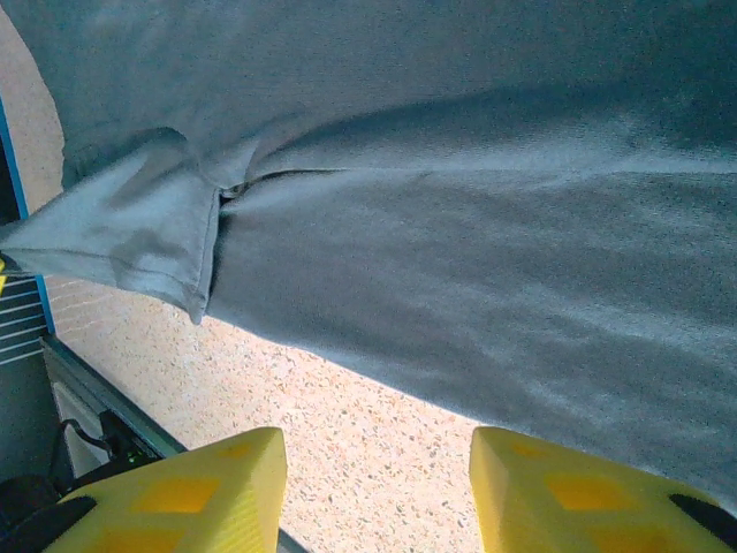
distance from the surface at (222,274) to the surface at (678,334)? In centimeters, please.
25.1 cm
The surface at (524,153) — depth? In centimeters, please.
15.6 cm
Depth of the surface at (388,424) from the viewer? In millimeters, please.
235 mm
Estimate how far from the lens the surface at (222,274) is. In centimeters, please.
29.8 cm
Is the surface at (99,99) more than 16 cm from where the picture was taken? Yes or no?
yes
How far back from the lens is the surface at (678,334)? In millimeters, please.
141 mm
